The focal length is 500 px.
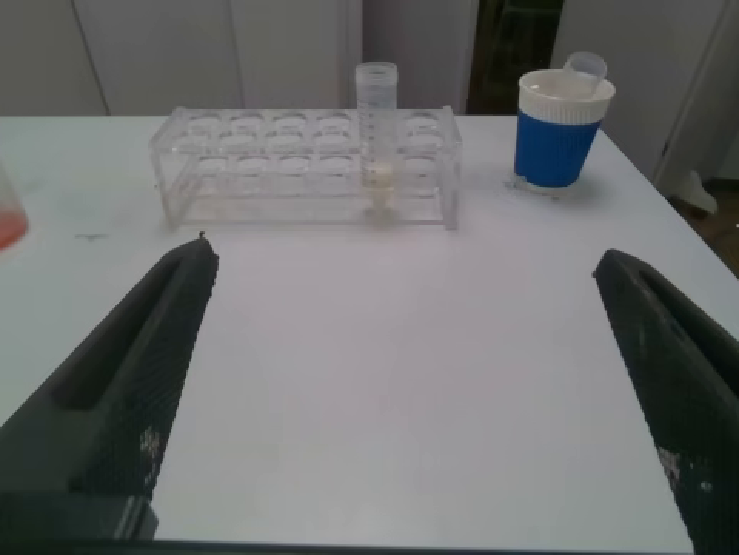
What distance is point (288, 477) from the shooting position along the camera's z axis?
24.4 cm

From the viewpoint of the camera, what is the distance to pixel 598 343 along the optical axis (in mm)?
314

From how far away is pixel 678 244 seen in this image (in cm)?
39.9

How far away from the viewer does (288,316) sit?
1.089 ft

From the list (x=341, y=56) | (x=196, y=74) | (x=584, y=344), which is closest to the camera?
(x=584, y=344)

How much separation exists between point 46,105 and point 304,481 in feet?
4.80

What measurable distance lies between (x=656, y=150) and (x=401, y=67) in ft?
2.89

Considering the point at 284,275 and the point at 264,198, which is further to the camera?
the point at 264,198

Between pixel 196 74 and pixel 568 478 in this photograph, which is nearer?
pixel 568 478

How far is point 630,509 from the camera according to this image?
0.759ft

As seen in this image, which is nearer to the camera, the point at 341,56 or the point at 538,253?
the point at 538,253

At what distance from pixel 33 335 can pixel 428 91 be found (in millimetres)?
1110

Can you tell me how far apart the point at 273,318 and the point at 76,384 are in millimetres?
252

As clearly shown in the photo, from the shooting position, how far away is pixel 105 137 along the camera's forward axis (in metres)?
0.55

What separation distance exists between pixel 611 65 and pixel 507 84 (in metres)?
1.39

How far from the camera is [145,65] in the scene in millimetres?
1319

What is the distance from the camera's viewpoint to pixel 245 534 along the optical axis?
22.3 centimetres

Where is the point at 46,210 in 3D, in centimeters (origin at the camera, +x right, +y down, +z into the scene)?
(-28.7, -5.9, 43.9)

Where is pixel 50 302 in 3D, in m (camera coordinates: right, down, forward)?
(-0.222, 0.018, 0.343)

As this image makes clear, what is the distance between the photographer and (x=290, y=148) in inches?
15.46

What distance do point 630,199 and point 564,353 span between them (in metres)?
0.22

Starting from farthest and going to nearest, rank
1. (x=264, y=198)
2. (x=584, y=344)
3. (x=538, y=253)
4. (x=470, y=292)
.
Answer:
(x=264, y=198) → (x=538, y=253) → (x=470, y=292) → (x=584, y=344)

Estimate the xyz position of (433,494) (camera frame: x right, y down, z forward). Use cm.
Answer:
(3.1, 10.4, 23.8)
